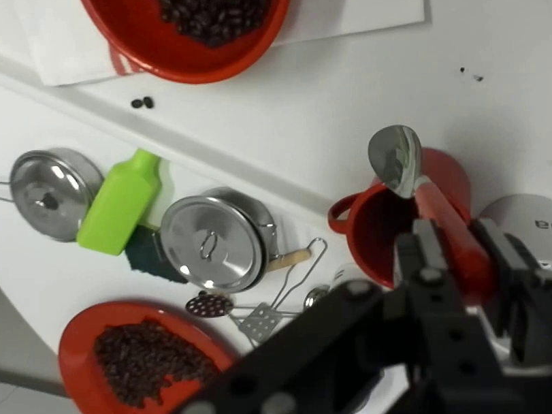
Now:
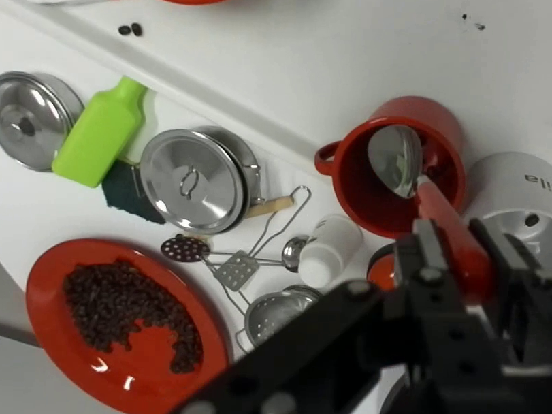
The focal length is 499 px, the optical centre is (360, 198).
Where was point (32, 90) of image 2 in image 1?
[52, 167]
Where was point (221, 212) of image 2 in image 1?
[242, 271]
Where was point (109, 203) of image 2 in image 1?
[133, 267]
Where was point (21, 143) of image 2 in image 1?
[45, 217]
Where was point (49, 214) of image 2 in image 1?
[76, 279]
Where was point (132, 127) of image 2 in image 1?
[150, 194]
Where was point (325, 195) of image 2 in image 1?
[340, 247]
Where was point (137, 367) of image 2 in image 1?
out of view
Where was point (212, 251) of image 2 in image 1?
[235, 306]
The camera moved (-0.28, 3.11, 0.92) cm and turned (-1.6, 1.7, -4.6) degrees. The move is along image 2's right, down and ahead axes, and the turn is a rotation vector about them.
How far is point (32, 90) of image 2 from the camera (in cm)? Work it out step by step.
Match in image 1: (52, 167)
Lens distortion: small
Corrected for the turn = (52, 167) rotated by (1.6, -1.7, 4.6) degrees = (34, 127)
Disparity in y = 127 - 90 = 37 px
Pixels from centre = 127 - 198 = -71 px
Depth = (focal length * move down - pixels from centre * move ahead) / disparity = (499 * 3.11 - (-71) * 0.92) / 37 = (1551.89 - (-65.32)) / 37 = 1617.21 / 37 = 43.7 cm
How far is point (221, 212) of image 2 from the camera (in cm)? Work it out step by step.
Match in image 1: (242, 271)
Lens distortion: small
Corrected for the turn = (242, 271) rotated by (1.6, -1.7, 4.6) degrees = (222, 247)
Disparity in y = 247 - 212 = 35 px
Pixels from centre = 247 - 198 = 49 px
Depth = (focal length * move down - pixels from centre * move ahead) / disparity = (499 * 3.11 - 49 * 0.92) / 35 = (1551.89 - 45.08) / 35 = 1506.81 / 35 = 43.1 cm
